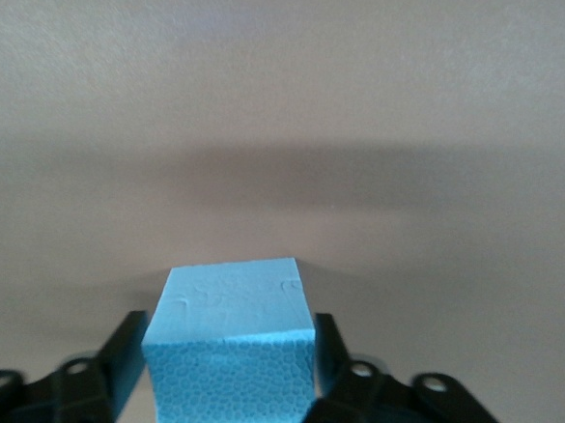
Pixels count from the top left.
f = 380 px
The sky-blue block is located 1.5 inches from the end effector's fingertips.
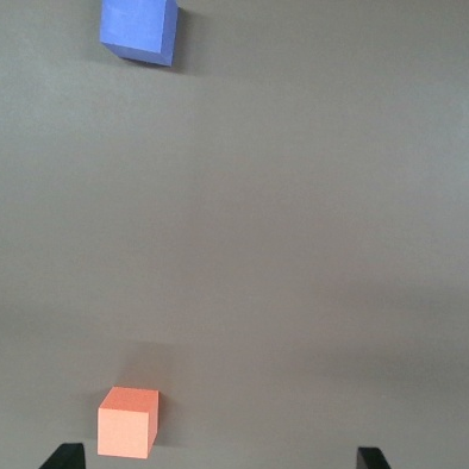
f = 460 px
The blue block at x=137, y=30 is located 16.6 inches from the end effector's fingertips.
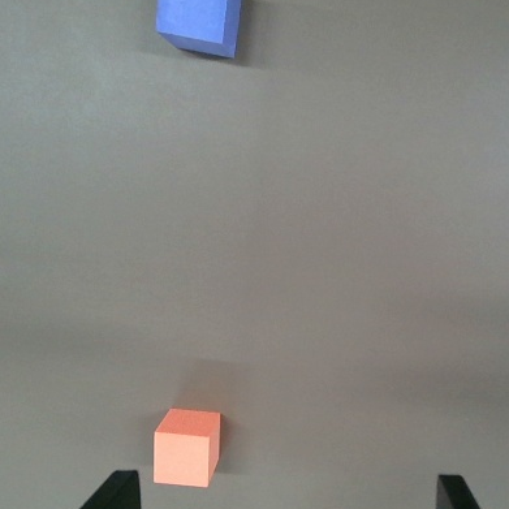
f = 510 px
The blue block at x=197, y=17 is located 16.6 inches from the end effector's fingertips.
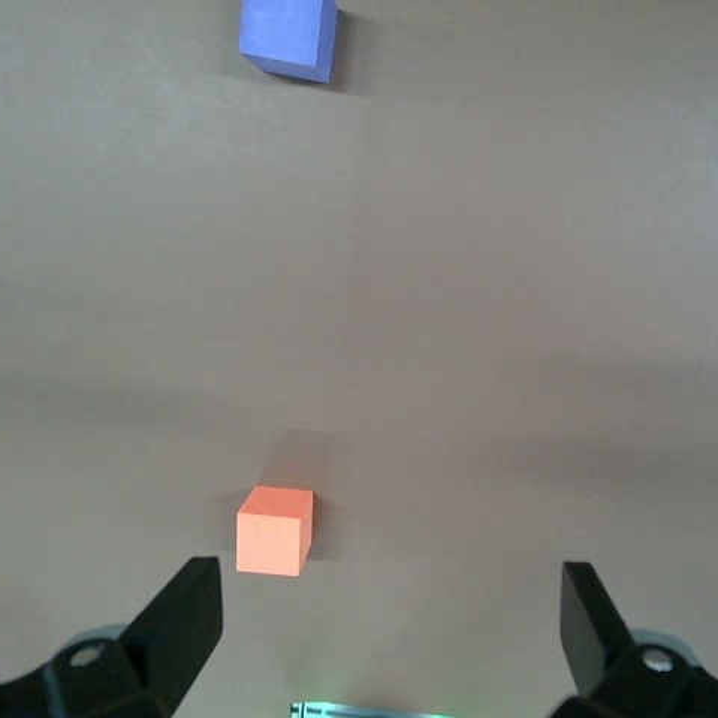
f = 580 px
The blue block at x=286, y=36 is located 16.6 inches from the end effector's fingertips.
